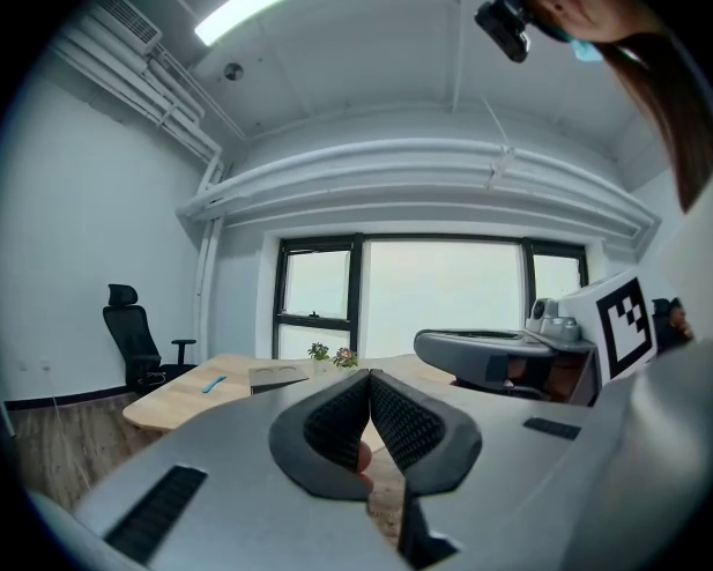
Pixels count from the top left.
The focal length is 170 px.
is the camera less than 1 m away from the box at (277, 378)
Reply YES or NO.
YES

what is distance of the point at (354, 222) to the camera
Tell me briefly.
Maybe 1.416 m.

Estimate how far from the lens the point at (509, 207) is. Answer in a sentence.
It's 1.084 m away.

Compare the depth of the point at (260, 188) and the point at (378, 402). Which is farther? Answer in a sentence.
My answer is the point at (260, 188).

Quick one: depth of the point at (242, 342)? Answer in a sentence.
The camera is 1.591 m from the point at (242, 342).

